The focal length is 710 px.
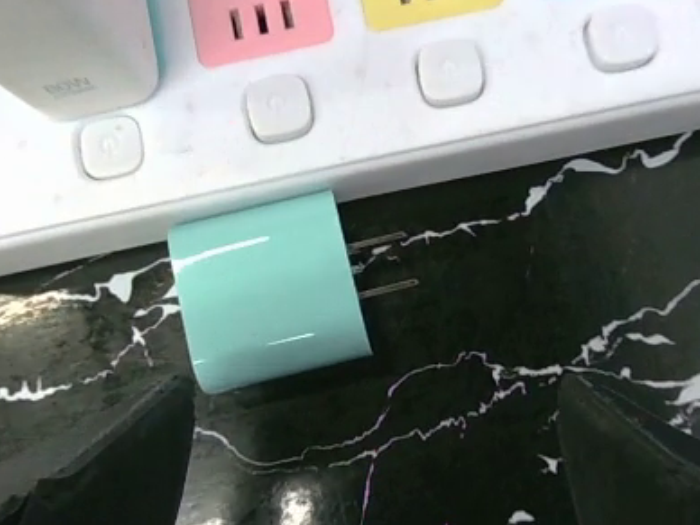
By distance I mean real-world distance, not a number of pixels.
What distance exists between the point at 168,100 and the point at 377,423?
3.84 inches

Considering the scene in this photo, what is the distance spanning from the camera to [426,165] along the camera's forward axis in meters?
0.17

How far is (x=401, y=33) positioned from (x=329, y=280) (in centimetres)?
6.2

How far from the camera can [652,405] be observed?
0.601 feet

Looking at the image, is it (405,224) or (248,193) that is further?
(405,224)

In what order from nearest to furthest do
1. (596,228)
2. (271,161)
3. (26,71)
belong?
(26,71)
(271,161)
(596,228)

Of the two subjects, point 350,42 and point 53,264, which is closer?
point 350,42

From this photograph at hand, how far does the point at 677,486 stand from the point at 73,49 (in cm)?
13.6

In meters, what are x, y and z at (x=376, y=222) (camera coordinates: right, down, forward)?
(0.007, -0.011, 0.197)

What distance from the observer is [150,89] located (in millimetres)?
172

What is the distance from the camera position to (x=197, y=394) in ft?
0.63

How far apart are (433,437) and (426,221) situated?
0.06 m

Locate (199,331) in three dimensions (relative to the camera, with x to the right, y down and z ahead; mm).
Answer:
(-35, 16, 168)

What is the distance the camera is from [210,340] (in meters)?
0.17

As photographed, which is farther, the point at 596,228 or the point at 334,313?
the point at 596,228

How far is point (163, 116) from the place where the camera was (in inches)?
6.88

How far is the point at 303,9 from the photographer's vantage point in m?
0.18

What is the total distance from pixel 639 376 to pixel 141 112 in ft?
0.47

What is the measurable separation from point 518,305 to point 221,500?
0.10 metres

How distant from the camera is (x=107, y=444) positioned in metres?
0.10

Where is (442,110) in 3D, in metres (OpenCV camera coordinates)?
(0.022, -0.036, 0.170)

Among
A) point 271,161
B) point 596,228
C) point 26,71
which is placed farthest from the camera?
point 596,228

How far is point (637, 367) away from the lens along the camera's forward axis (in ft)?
0.61
